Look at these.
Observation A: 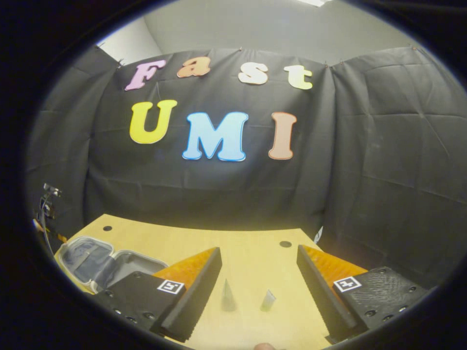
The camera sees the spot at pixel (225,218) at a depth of 33 inches.
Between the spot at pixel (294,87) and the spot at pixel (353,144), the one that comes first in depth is the spot at pixel (353,144).
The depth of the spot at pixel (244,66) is 30 inches.
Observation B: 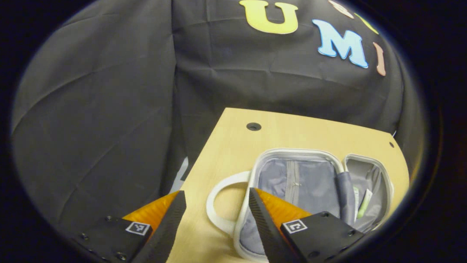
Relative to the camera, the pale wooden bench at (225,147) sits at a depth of 18 inches.
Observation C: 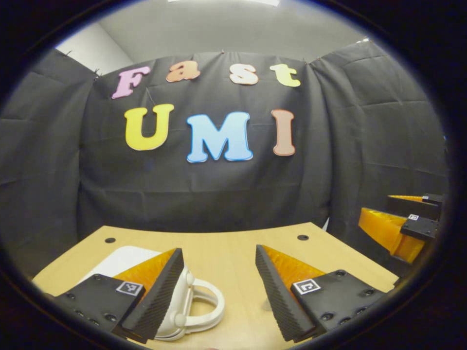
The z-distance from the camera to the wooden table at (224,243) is 26 inches.
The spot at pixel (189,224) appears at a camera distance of 38 inches.
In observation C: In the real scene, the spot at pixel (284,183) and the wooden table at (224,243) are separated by 24 inches, point to point.
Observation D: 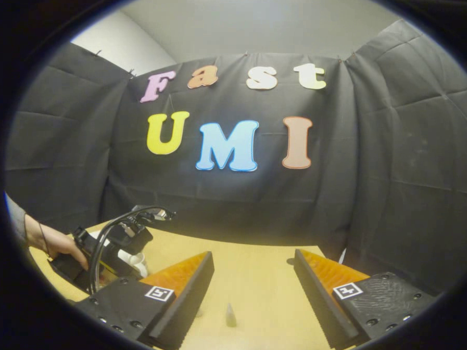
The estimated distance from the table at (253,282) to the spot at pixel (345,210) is 24 inches.
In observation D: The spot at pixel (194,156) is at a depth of 36 inches.
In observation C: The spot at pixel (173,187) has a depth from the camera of 38 inches.
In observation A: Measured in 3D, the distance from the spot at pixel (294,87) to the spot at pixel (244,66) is 14 inches.
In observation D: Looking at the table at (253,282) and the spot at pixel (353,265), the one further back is the spot at pixel (353,265).
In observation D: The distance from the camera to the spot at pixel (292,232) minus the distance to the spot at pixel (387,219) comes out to 14 inches.
